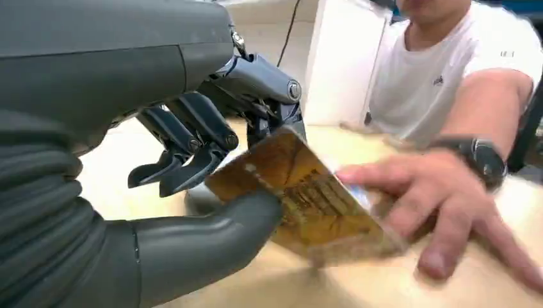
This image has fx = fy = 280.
* **distance the surface at 368,94 to the surface at 381,56:** 8.5 centimeters
* **lens-to-surface at 381,56 distance:** 60.0 centimeters
* **depth to the surface at 368,94:** 62.5 centimeters
